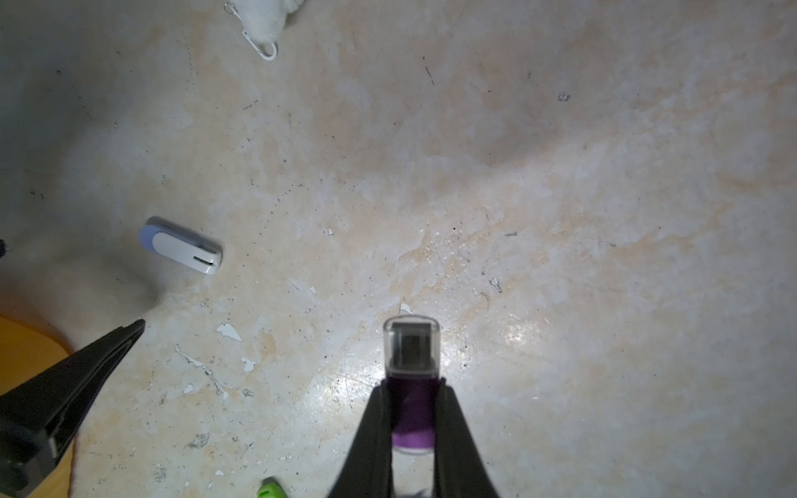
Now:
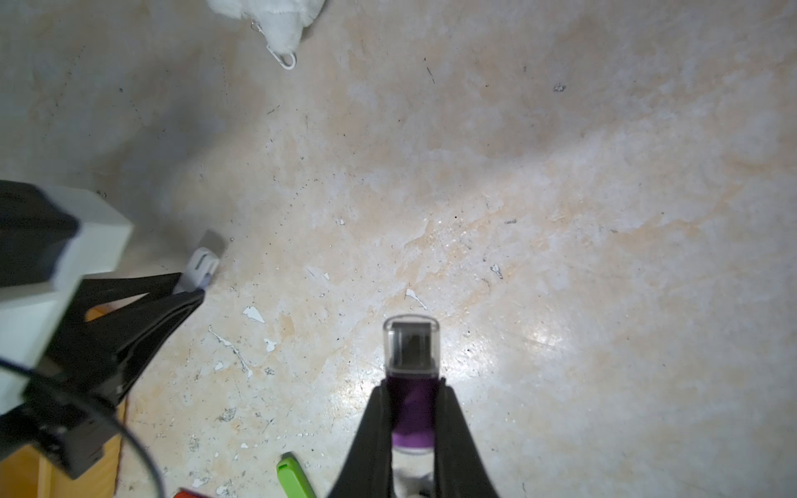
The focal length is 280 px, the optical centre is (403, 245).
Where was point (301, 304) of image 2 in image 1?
[284, 321]
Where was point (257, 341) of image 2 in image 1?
[233, 361]
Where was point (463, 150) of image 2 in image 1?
[463, 158]
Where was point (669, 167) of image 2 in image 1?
[667, 182]
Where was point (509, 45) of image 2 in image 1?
[514, 48]
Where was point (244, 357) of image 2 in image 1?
[218, 378]
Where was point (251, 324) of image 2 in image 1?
[226, 343]
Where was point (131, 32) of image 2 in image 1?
[70, 1]
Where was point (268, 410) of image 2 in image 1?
[246, 434]
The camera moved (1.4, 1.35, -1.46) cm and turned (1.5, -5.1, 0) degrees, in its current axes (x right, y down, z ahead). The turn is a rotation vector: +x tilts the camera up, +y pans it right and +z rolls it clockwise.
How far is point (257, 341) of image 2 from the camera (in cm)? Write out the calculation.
Match in image 1: (233, 361)
Lens distortion: small
Corrected for the turn = (233, 361) rotated by (-1.5, 5.1, 0) degrees = (264, 364)
Disparity in y = 364 - 341 = 23 px
Pixels from centre = 364 - 245 = 119 px
Depth = (focal length · move down - pixels from centre · move ahead) / disparity = (280 · 1.35 - 119 · (-1.46)) / 23 = (378 - (-173.74)) / 23 = 551.74 / 23 = 24.0 cm
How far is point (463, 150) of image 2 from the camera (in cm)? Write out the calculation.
Match in image 1: (463, 158)
Lens distortion: small
Corrected for the turn = (463, 158) rotated by (-1.5, 5.1, 0) degrees = (489, 164)
Disparity in x = 489 - 463 = 26 px
Pixels from centre = 489 - 403 = 86 px
Depth = (focal length · move right - pixels from centre · move ahead) / disparity = (280 · 1.4 - 86 · (-1.46)) / 26 = (392 - (-125.56)) / 26 = 517.56 / 26 = 19.9 cm
